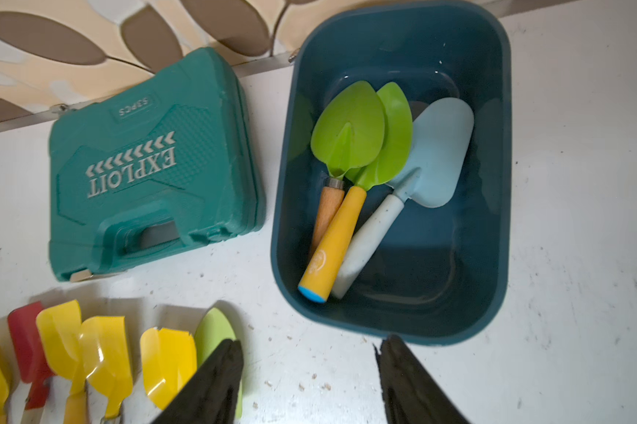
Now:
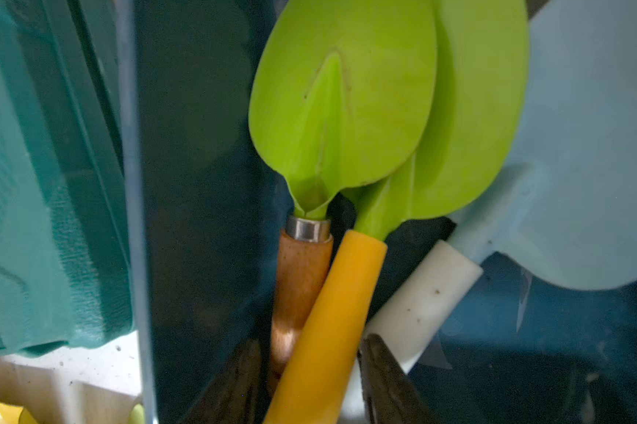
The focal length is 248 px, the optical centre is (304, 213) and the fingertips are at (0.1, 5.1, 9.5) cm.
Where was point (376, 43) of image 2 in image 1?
[363, 121]
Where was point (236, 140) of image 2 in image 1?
[307, 149]
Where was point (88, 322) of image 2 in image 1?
[236, 214]
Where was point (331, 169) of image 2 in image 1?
[345, 163]
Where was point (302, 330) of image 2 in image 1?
[330, 223]
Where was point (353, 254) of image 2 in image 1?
[353, 193]
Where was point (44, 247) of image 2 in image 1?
[224, 181]
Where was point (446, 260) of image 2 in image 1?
[390, 199]
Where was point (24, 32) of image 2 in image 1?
[229, 102]
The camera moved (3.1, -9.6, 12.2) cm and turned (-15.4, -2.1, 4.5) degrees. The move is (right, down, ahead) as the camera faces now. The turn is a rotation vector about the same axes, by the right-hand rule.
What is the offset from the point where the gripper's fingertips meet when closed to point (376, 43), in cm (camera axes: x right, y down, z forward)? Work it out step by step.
Same point in image 1: (363, 121)
Lens distortion: small, but non-square pixels can throw off triangulation
Depth ≈ 8.4 cm
Right of the camera ≈ 2.4 cm
Down from the camera ≈ -5.4 cm
Offset = (right, down, depth) - fingertips = (2.4, -5.4, 8.4) - (0.1, 5.1, 9.5) = (2.3, -10.5, -1.1) cm
Is that point where the fingertips would close? no
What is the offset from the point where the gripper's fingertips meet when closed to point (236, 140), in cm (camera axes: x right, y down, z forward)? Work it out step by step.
Same point in image 1: (307, 149)
Lens distortion: small
Without the rotation = (307, 149) rotated by (15.4, 2.1, -4.5) degrees = (309, 70)
Disparity in x = 309 - 236 = 73 px
Pixels from centre = 309 - 304 = 5 px
Depth = (focal length × move right - pixels from centre × move ahead) / disparity = (248 × 3.1 - 5 × 12.2) / 73 = (768.8 - 61) / 73 = 707.8 / 73 = 9.7 cm
Right of the camera ≈ -2.7 cm
Down from the camera ≈ -2.7 cm
Offset = (right, down, depth) - fingertips = (-2.7, -2.7, 9.7) - (0.1, 5.1, 9.5) = (-2.8, -7.8, 0.2) cm
Is that point where the fingertips would close? no
